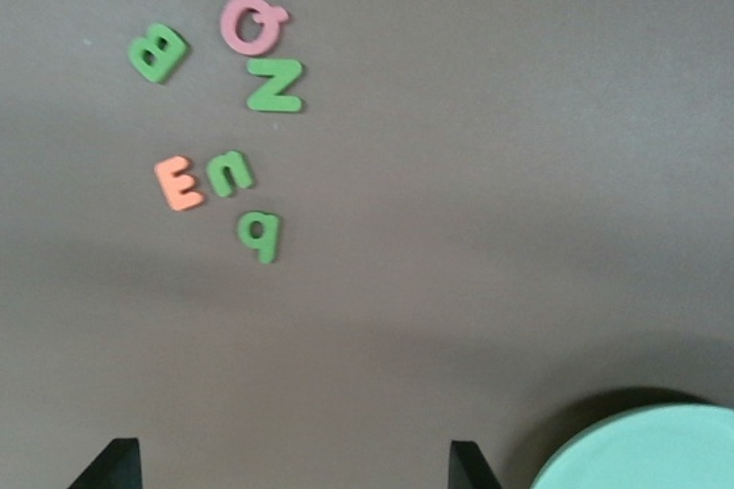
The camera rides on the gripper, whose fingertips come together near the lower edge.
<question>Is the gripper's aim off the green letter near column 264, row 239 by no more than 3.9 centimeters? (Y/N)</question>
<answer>N</answer>
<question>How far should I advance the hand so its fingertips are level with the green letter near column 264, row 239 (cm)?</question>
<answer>approximately 18.3 centimeters</answer>
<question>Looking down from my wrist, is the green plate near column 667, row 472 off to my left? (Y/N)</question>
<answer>N</answer>
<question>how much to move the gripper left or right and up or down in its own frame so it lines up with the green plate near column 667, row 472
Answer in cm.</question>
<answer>24.9 centimeters right, 9.6 centimeters down</answer>
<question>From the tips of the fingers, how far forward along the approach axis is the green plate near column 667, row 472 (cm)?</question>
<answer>approximately 19.4 centimeters</answer>
